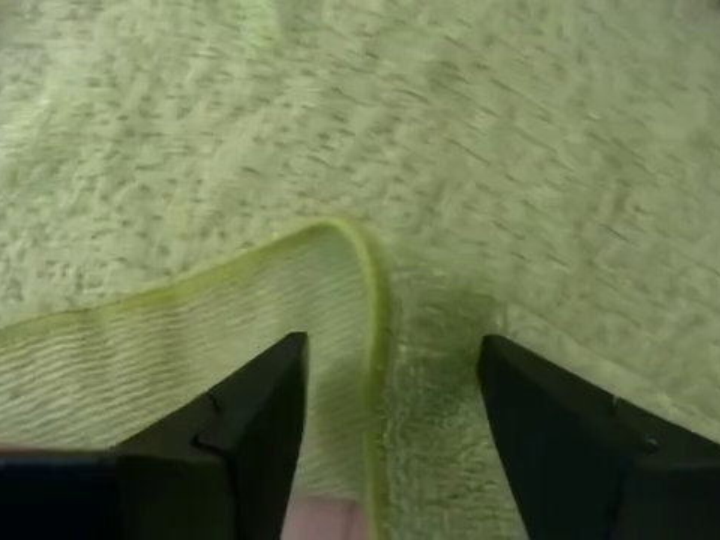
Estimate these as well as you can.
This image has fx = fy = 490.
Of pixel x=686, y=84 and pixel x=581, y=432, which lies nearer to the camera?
The nearer one is pixel x=581, y=432.
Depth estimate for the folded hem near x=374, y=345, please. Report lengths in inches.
It's roughly 4.6 inches from the lens.
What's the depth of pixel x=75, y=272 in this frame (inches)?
5.0 inches from the camera.
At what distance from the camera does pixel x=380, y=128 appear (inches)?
Around 5.0 inches.
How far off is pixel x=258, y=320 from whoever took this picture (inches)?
Around 4.8 inches.
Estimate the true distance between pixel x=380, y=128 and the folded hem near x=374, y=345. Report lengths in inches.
Estimated: 2.2 inches.
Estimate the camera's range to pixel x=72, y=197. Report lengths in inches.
It's 5.1 inches away.
